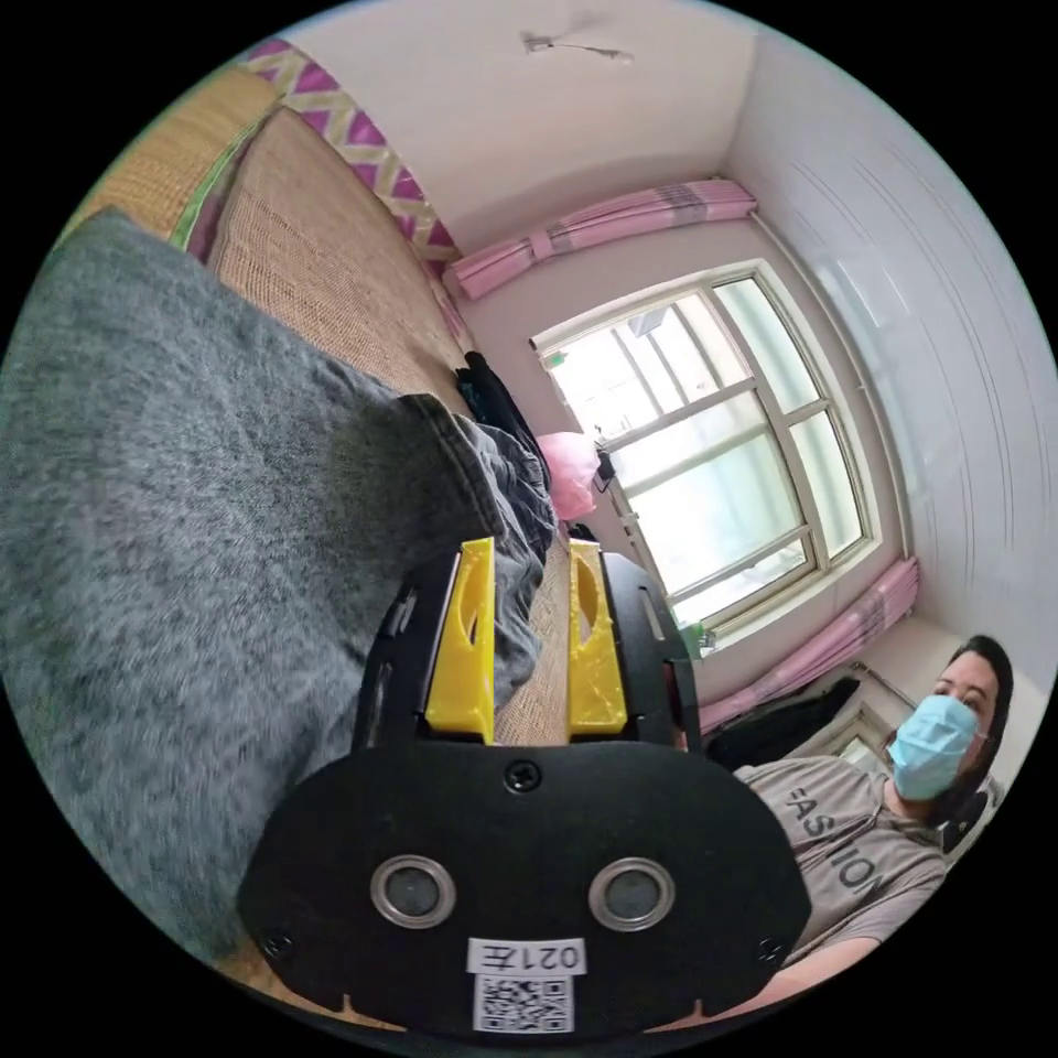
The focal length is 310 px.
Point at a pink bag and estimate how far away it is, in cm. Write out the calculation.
Position in the image: (571, 457)
Endpoints: (563, 432), (583, 514)
Size in the image = √((583 − 563)² + (514 − 432)²) = 84 px
Physical size ≈ 28.6 cm
Depth = focal length × physical size / size in the image = 310 × 28.6 / 84 = 105.5 cm
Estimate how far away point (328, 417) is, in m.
0.172
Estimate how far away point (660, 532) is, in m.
1.572
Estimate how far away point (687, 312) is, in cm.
137.3
